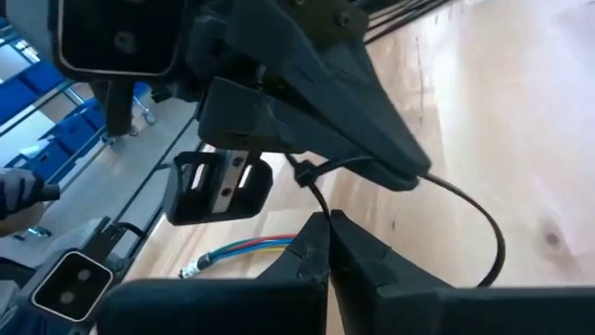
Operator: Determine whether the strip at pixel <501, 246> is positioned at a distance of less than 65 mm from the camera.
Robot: no
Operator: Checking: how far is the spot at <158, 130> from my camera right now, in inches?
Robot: The spot at <158, 130> sits about 119.9 in away.
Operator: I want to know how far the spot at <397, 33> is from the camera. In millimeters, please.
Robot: Close to 355 mm.
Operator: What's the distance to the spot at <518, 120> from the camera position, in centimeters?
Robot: 19.2 cm from the camera.
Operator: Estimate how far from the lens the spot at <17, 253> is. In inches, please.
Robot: That's 98.6 in.
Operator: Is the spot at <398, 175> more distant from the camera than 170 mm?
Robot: no
